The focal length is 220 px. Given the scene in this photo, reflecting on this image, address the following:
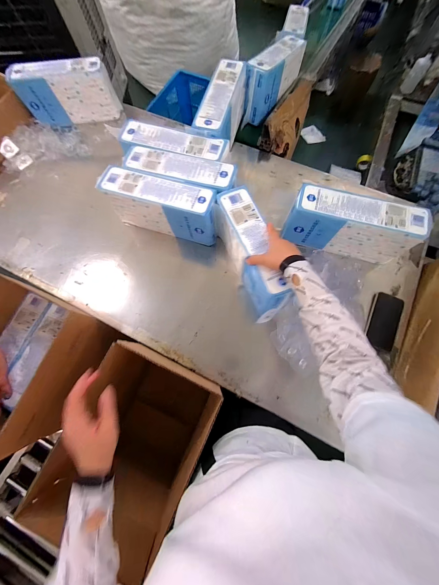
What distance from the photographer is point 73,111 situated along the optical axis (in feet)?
2.692

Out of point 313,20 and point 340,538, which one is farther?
point 313,20

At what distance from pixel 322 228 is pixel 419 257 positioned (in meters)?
0.332

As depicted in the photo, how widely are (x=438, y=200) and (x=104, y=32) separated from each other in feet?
6.261

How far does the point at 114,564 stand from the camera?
314mm

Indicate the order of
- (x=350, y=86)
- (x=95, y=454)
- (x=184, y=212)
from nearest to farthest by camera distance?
1. (x=95, y=454)
2. (x=184, y=212)
3. (x=350, y=86)

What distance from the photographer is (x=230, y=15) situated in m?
1.680

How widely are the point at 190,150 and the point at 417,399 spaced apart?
836 mm

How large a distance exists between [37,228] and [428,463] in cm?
103.9

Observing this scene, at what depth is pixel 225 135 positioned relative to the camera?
65.1 cm

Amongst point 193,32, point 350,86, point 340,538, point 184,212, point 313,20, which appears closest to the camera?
point 340,538

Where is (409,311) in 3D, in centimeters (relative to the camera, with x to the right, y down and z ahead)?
(53.4, 5.3, 62.2)

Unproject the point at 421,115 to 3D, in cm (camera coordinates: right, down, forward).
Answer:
(146.4, -128.3, 160.6)

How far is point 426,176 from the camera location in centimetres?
135.3

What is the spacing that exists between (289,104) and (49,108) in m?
0.880

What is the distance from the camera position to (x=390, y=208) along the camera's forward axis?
1.787 feet

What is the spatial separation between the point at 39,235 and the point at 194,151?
58.5 centimetres

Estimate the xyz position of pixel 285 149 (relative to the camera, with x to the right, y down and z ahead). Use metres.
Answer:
(0.240, -0.523, 0.810)

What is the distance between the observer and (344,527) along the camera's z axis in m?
0.170

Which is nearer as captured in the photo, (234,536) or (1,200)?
(234,536)

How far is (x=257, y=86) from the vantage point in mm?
722

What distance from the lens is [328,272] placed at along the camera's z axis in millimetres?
641
